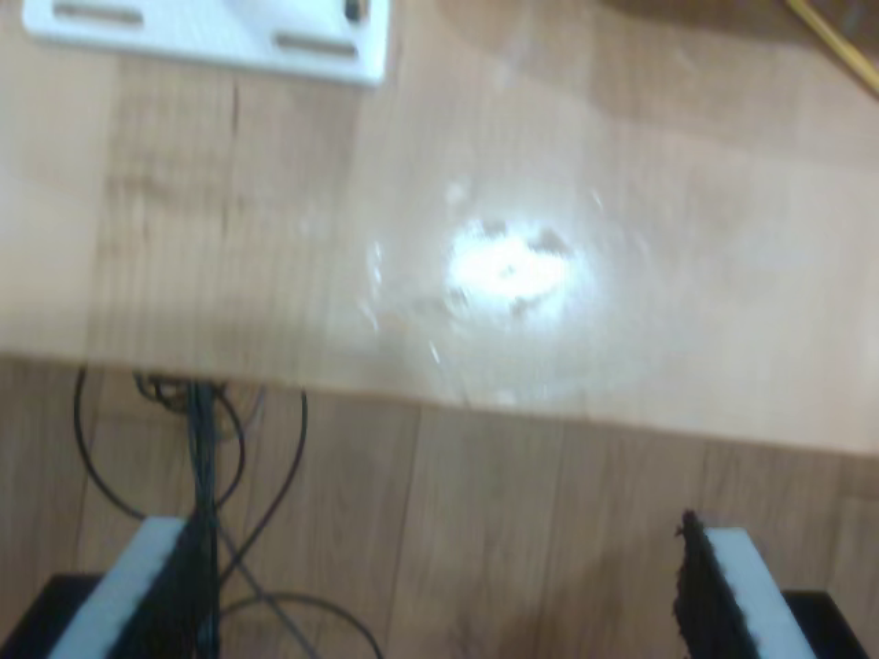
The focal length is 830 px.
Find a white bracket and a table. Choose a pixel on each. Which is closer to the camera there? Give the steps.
White bracket: at (219, 35), depth ≈ 29.3 cm
Table: at (550, 164), depth ≈ 32.4 cm
Comparison: 29.3 < 32.4
Closer to the camera: white bracket
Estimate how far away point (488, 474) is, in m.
1.11
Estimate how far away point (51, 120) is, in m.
0.29
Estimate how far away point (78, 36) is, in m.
0.28
